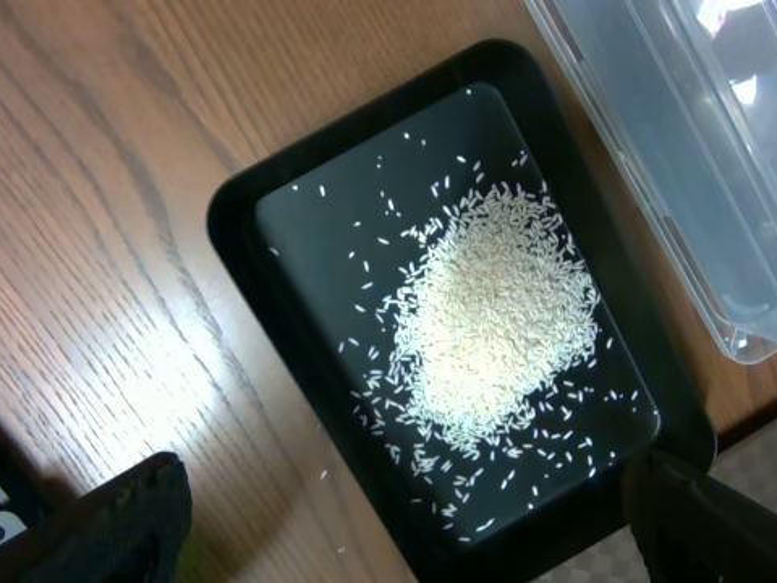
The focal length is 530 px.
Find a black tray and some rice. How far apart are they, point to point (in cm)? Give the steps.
Black tray: at (306, 261), depth ≈ 29.8 cm
Rice: at (496, 326), depth ≈ 31.2 cm
Difference across the image ≈ 11.6 cm
Depth difference = 31.2 - 29.8 = 1.4 cm
Straight-line distance = √(difference across the image² + depth difference²) = √(11.6² + 1.4²) = 11.7 cm
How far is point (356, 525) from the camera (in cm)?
32.2
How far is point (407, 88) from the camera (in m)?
0.266
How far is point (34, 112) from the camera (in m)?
0.279
